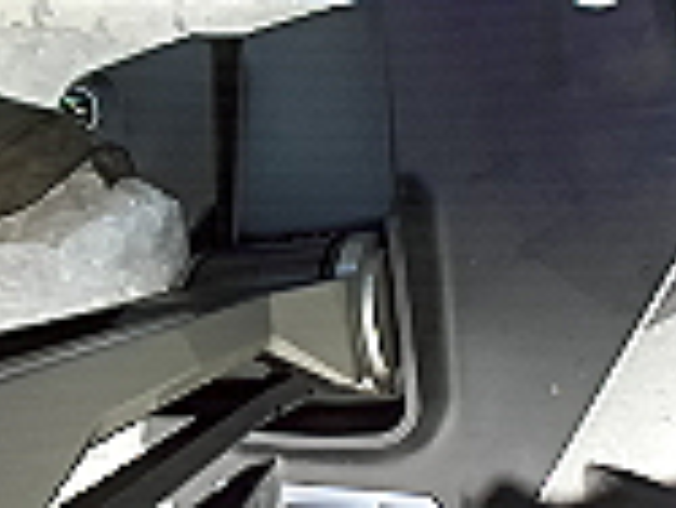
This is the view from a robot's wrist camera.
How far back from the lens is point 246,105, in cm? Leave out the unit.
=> 51.5
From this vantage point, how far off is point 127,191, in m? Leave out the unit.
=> 0.356
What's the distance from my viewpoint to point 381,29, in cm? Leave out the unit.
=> 45.1
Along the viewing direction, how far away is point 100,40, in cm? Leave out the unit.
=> 85.2
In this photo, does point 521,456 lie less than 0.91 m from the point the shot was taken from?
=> yes
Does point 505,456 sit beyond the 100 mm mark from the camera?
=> yes
